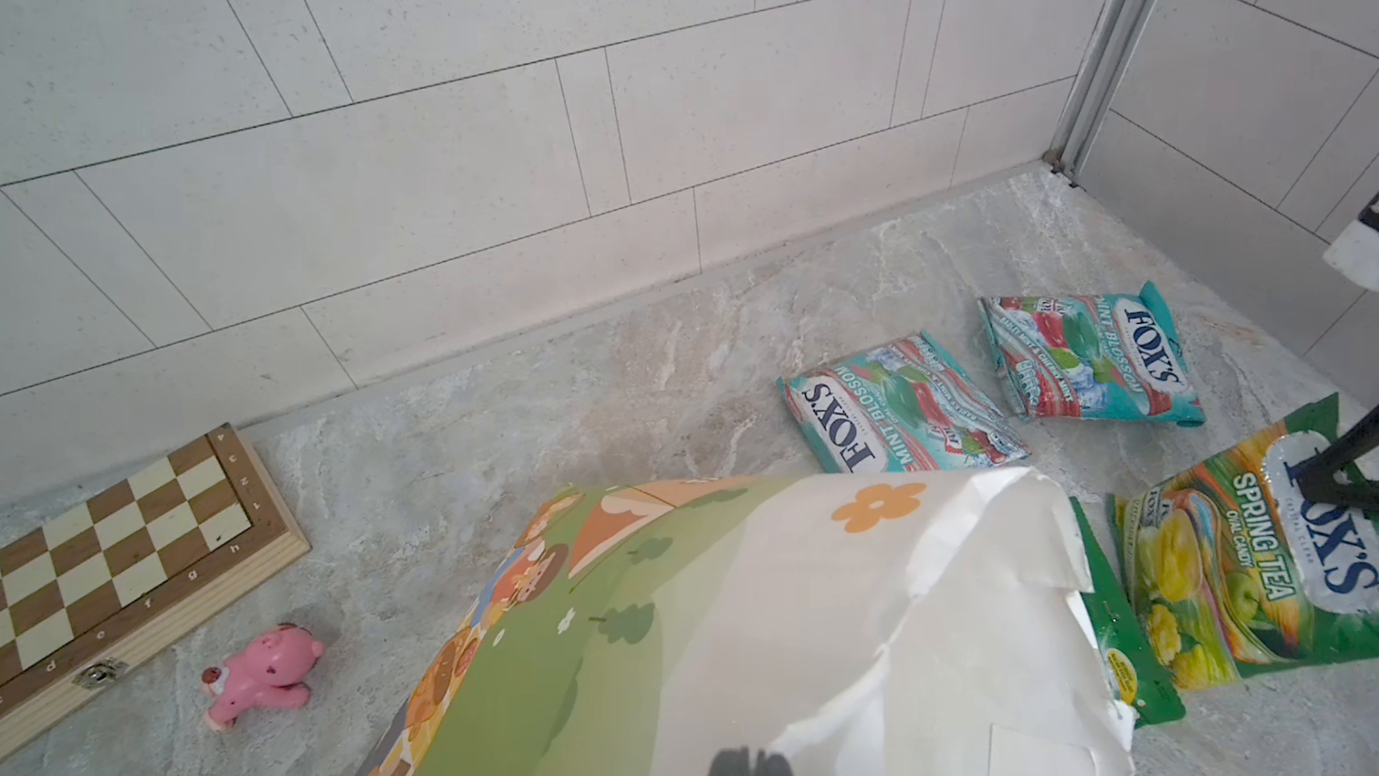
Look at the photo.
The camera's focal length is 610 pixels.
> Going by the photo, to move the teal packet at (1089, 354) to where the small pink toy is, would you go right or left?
Left.
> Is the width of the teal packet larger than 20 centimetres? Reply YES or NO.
NO.
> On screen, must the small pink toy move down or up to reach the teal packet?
Up.
